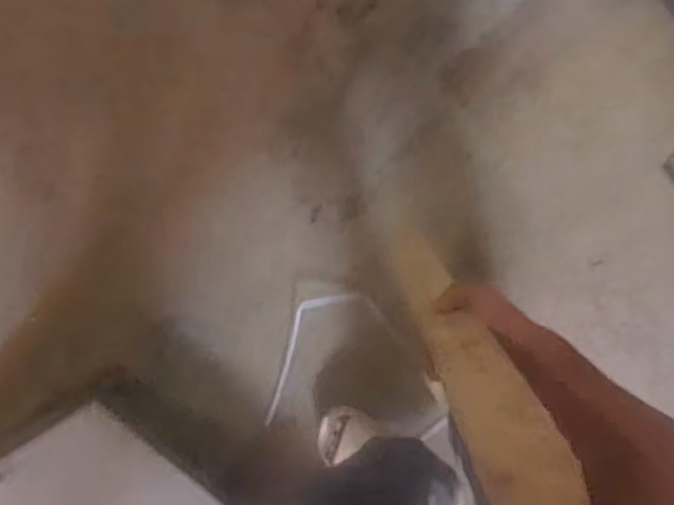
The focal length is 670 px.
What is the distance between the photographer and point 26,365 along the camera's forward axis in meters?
1.314

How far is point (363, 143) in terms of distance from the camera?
134.9cm

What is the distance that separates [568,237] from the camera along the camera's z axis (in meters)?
1.328

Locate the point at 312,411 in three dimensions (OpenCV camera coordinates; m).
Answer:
(-0.041, 0.306, 1.375)

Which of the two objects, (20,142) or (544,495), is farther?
(20,142)

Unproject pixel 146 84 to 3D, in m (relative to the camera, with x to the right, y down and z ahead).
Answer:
(-0.378, -0.341, 1.355)

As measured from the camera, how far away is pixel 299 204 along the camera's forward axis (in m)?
1.377

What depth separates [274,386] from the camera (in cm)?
137.6

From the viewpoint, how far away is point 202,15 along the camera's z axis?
1.336 meters

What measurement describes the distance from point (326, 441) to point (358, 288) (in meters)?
0.294

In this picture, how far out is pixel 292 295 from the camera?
138.5cm

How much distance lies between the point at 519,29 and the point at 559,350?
0.982 meters

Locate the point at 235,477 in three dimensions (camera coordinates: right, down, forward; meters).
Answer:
(-0.181, 0.410, 1.340)

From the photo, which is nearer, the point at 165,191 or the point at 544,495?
the point at 544,495

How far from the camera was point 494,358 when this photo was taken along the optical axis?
0.547m

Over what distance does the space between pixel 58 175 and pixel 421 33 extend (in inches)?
30.92

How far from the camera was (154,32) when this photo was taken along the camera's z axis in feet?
4.404

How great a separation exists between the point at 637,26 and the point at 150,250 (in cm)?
108.3

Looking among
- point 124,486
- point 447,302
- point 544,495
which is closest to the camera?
point 544,495

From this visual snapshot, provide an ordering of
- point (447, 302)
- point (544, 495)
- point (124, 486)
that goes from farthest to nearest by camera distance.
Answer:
point (124, 486)
point (447, 302)
point (544, 495)

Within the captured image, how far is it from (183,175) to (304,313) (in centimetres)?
36.7

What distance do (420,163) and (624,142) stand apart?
428 millimetres

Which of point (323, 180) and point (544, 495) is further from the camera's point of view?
point (323, 180)
